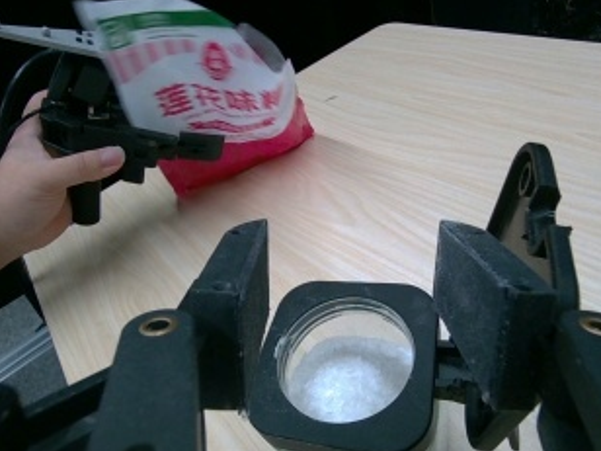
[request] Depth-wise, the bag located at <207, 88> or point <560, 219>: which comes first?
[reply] point <560, 219>
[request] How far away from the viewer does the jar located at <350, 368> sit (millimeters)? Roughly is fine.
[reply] 188 mm
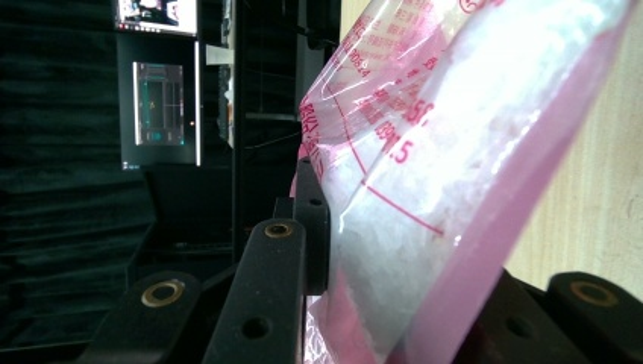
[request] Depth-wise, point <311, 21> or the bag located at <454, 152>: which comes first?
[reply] the bag located at <454, 152>
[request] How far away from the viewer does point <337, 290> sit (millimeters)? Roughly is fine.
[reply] 80 mm
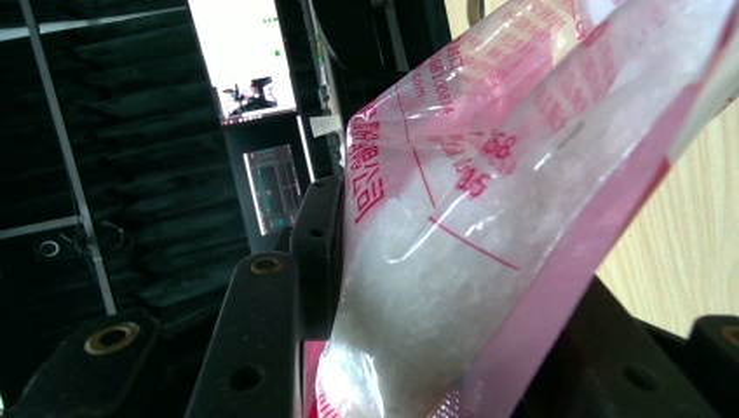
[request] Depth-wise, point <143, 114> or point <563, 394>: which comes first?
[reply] point <563, 394>
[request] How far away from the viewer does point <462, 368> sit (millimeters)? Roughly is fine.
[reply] 65 mm
